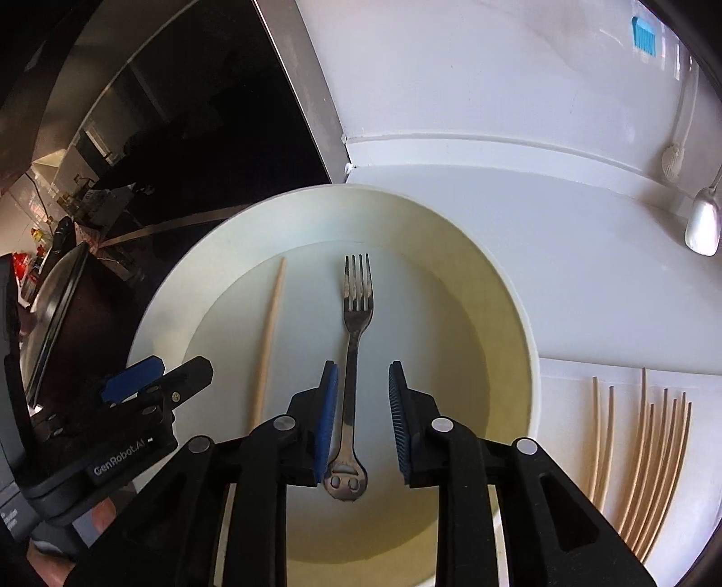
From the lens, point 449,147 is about 28.2 centimeters away.
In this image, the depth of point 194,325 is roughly 23.4 centimeters.
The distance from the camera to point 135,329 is 20.8 centimeters.
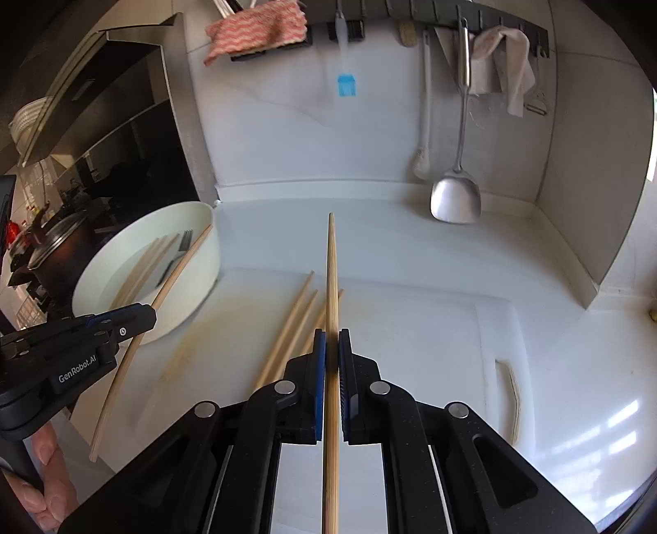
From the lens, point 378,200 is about 48.4 centimeters away.
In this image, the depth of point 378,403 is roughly 7.0 centimeters.
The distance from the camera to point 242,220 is 47.5 centimeters.
